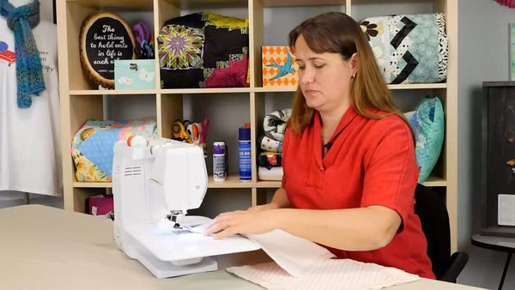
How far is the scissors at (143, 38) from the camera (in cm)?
289.5
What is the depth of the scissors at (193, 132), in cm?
281.6
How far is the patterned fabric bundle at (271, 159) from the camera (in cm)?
268.0
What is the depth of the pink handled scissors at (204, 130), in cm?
287.0
